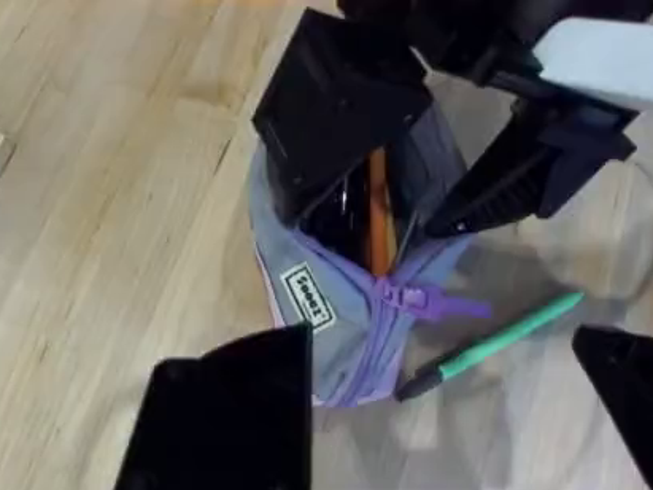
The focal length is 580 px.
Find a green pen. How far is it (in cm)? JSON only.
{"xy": [440, 371], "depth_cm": 36.7}
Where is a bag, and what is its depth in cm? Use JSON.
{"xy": [363, 309], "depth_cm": 29.8}
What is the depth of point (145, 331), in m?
0.37
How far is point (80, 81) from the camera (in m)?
0.41
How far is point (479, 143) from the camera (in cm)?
41.7
